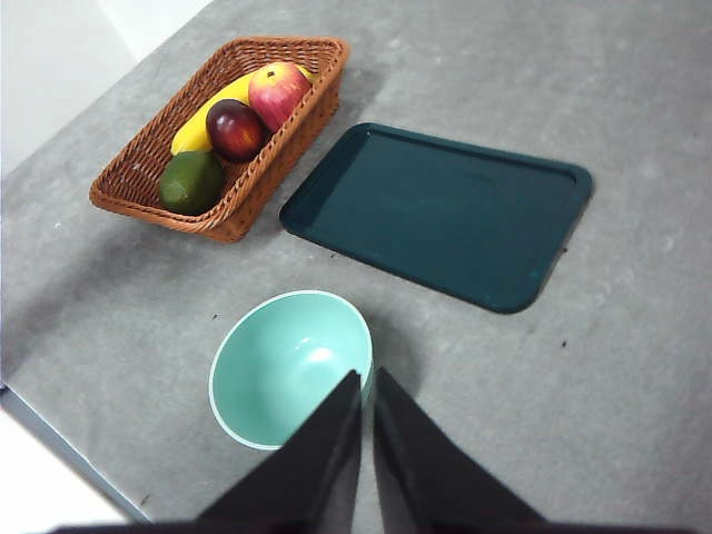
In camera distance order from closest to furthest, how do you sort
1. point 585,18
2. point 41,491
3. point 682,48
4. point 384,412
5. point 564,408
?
point 384,412, point 564,408, point 41,491, point 682,48, point 585,18

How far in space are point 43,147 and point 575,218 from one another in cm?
73.9

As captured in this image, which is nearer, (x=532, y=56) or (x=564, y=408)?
(x=564, y=408)

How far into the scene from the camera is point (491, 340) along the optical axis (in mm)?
381

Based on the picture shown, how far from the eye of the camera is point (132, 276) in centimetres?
52.8

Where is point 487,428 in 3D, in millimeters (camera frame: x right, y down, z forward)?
(84, 112, 344)

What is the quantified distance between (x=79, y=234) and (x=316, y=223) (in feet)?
0.998

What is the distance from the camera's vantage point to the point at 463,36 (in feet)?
2.063

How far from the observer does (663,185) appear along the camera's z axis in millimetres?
422

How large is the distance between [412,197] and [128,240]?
0.323 m

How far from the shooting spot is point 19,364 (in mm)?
496

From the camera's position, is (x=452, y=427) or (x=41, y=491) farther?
(x=41, y=491)

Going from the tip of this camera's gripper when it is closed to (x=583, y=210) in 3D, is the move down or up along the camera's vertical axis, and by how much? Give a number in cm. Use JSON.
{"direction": "up", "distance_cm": 7.6}

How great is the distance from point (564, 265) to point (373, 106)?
1.006ft

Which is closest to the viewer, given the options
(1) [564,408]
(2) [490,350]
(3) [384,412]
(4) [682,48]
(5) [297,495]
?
(5) [297,495]

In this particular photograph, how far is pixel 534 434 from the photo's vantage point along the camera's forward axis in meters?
0.334

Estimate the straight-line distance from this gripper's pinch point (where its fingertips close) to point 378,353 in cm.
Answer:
28.1

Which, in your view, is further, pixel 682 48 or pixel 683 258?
pixel 682 48

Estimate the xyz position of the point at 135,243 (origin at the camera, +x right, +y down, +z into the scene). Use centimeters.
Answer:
(-25.6, -2.5, 56.1)

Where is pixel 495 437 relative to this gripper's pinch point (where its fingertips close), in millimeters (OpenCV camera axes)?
(87, 87, 216)

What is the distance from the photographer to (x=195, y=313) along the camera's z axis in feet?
1.563

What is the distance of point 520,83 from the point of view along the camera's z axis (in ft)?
1.794

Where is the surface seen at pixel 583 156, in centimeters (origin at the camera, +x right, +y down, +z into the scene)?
(20.1, -10.0, 46.3)

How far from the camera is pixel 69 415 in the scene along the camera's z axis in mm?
443

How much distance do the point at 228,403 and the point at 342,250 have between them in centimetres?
17.4

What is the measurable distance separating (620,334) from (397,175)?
25.4 centimetres

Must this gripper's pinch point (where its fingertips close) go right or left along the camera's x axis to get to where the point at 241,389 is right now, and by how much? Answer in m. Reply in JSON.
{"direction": "left", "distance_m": 0.093}
